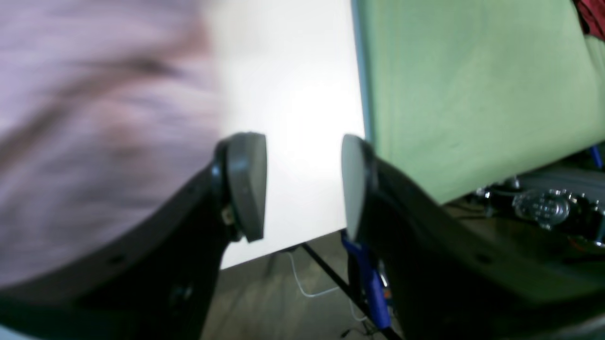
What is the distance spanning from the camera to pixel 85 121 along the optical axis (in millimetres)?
144

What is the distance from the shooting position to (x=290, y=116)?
0.623 ft

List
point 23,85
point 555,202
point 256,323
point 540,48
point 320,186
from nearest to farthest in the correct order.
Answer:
point 23,85, point 320,186, point 540,48, point 555,202, point 256,323

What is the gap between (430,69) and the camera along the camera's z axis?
0.233m

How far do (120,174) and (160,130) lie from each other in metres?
0.035

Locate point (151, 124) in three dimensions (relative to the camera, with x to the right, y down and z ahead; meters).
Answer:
(-0.091, -0.028, 0.156)

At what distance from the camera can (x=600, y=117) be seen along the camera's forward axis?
14.68 inches

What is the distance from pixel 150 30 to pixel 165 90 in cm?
3.4

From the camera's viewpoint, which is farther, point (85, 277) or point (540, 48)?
point (540, 48)

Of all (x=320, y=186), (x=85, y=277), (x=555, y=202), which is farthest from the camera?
(x=555, y=202)

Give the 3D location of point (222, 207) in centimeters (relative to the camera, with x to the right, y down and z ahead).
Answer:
(-2.6, 1.2, 8.4)

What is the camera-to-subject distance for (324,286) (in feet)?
3.441

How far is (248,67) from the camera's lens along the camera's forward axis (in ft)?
0.569

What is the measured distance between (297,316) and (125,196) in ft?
3.385

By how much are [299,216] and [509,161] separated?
26.9cm

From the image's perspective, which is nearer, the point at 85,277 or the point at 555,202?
the point at 85,277

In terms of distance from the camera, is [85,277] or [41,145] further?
[41,145]

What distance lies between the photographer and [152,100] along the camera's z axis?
155mm

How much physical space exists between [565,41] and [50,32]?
19.45 inches

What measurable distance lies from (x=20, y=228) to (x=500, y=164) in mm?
414

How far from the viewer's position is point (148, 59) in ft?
0.497

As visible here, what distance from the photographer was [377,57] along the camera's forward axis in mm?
208

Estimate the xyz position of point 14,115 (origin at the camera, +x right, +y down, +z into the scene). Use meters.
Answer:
(-0.150, -0.029, 0.132)
